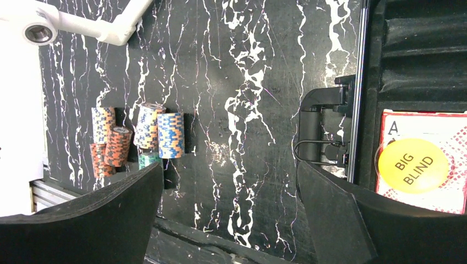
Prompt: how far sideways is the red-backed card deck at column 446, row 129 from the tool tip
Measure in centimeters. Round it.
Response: right 18cm

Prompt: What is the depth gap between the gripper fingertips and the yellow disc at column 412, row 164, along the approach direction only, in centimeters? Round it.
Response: 3cm

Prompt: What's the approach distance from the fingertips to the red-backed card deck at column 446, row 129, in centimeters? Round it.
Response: 5cm

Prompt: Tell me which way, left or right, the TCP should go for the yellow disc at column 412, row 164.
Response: right

